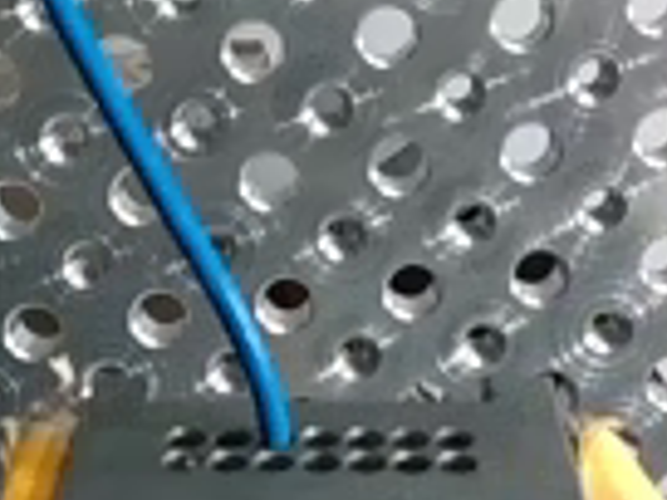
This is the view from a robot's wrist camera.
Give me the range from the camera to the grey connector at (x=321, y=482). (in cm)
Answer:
11.7 cm
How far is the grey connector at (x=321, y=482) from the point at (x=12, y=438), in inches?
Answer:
5.1 in
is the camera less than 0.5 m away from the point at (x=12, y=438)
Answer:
yes
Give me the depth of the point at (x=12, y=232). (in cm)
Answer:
22.7 cm
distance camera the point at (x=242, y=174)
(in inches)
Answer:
8.9 in
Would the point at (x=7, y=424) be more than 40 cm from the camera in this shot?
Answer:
no
